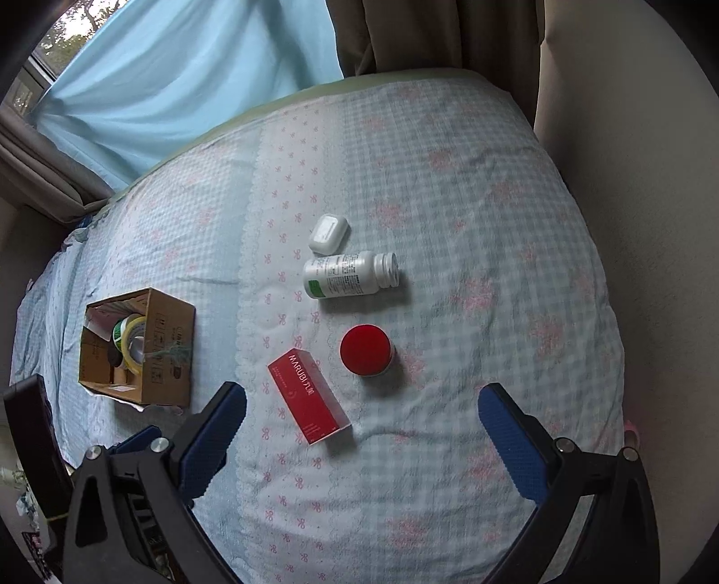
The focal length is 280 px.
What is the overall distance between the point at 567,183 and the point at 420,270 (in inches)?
19.87

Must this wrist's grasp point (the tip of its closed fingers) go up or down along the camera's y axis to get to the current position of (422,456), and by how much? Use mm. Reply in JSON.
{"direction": "down", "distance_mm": 123}

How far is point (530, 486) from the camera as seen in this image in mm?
62

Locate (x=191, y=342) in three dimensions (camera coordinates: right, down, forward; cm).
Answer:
(-27.3, 5.7, 38.5)

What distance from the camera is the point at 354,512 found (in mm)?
255

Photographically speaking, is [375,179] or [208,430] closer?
[208,430]

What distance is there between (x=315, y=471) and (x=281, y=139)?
22.25 inches

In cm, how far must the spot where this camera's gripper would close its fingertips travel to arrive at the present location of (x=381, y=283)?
18.1

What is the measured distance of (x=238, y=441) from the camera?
322 millimetres

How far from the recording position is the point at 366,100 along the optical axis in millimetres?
427

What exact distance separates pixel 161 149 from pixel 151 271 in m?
0.756

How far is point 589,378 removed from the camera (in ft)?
0.749

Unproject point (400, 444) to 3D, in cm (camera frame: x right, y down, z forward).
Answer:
(4.4, 14.9, 27.2)

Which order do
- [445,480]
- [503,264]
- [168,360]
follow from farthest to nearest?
[168,360] > [503,264] > [445,480]

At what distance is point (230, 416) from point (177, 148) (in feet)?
3.953

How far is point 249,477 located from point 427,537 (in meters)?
0.240

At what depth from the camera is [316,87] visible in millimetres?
498

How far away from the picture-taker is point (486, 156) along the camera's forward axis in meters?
0.338

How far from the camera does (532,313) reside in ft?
0.878

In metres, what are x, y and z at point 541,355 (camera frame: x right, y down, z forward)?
(0.200, 0.052, 0.253)

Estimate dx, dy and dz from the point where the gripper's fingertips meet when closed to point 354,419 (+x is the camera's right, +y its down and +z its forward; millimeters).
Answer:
(-8, 90, 166)

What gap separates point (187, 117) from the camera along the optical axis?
2.204ft

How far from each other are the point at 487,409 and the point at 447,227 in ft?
0.880

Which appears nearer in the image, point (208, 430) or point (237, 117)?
point (208, 430)

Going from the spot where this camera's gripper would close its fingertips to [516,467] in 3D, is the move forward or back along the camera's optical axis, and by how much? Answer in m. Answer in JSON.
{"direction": "back", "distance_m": 0.056}

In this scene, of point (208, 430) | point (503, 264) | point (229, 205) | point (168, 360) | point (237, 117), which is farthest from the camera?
point (237, 117)

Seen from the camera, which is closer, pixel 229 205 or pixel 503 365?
pixel 503 365
